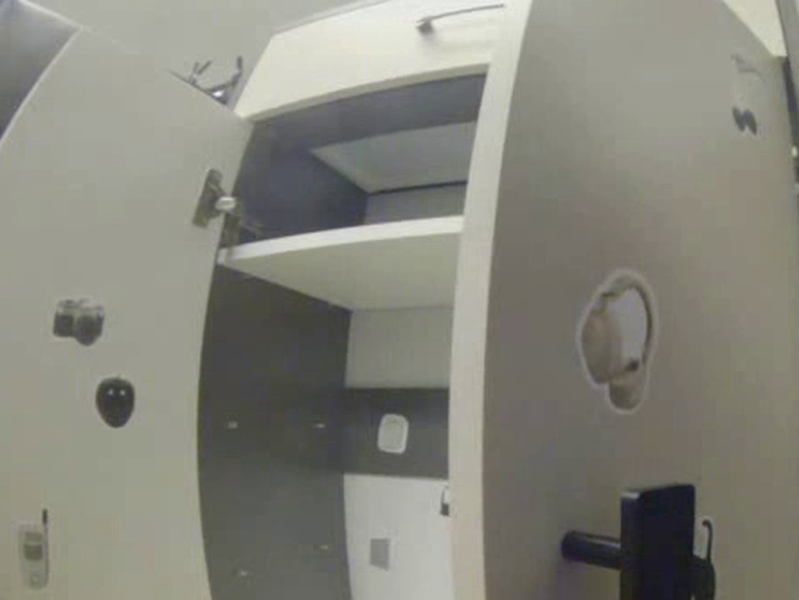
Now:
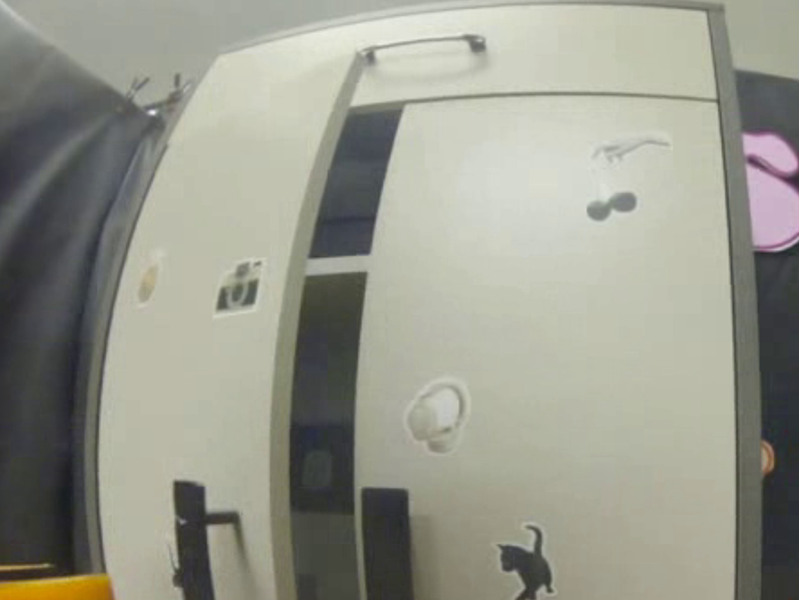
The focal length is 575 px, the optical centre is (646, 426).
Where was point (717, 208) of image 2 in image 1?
[786, 170]
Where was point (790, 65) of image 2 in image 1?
out of view
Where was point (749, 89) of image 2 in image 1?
out of view
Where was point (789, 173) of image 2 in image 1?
out of view
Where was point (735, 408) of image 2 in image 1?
out of view
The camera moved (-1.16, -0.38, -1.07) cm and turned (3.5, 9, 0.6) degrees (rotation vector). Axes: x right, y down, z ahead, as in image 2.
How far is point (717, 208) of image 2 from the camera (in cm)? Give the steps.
Match in image 1: (786, 170)
Lens distortion: too large to triangulate
Depth by eye ≈ 40.1 cm
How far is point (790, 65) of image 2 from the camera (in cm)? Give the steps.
Match in image 1: out of view, so can't triangulate
Depth by eye ≈ 185.8 cm
